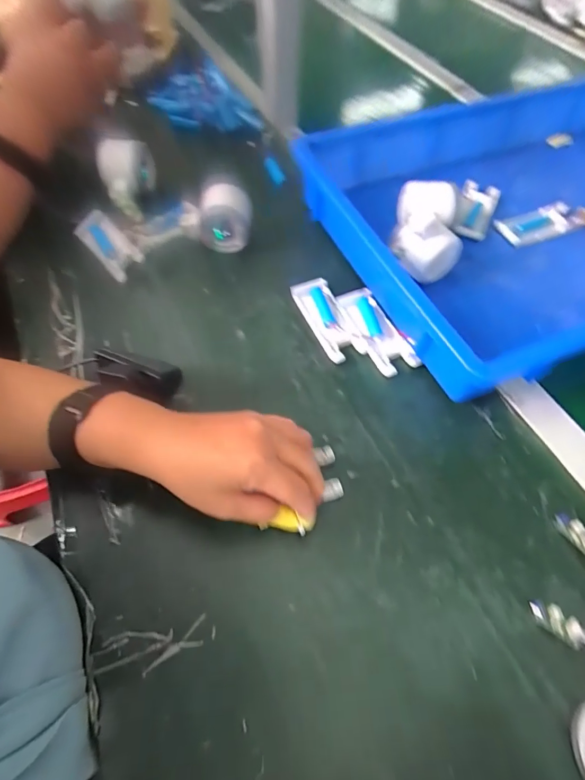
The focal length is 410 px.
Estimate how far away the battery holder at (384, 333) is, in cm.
42.5
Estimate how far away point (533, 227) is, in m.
0.512
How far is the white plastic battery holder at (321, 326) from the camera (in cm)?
43.3
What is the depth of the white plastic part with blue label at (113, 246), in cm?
47.9
